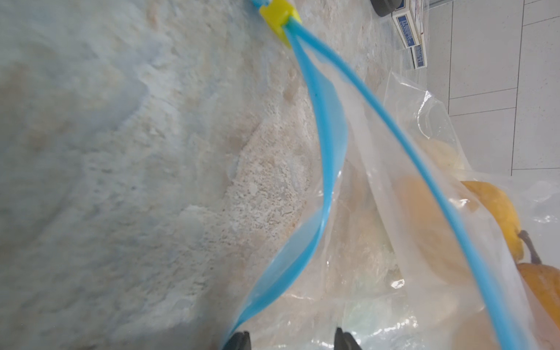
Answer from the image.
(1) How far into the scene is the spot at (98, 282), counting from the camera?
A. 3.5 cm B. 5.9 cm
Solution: B.
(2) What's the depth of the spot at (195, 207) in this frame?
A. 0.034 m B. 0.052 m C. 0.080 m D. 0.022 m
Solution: C.
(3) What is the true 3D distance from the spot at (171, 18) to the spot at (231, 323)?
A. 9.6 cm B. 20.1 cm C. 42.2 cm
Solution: A.
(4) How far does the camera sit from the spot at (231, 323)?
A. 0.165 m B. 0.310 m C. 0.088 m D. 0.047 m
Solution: C.
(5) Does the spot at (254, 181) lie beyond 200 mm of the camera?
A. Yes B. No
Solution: B.
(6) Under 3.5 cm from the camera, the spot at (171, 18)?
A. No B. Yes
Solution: A.
